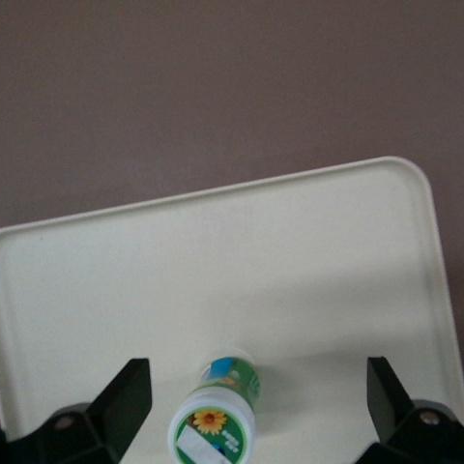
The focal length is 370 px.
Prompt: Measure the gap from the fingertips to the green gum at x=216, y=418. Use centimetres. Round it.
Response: 11 cm

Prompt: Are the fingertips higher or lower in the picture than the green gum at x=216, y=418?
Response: Higher

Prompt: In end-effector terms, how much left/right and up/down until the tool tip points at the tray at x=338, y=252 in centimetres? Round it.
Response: Right by 6 cm; up by 2 cm

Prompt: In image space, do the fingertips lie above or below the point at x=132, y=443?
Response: Above

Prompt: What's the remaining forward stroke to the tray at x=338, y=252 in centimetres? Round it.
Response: 17 cm

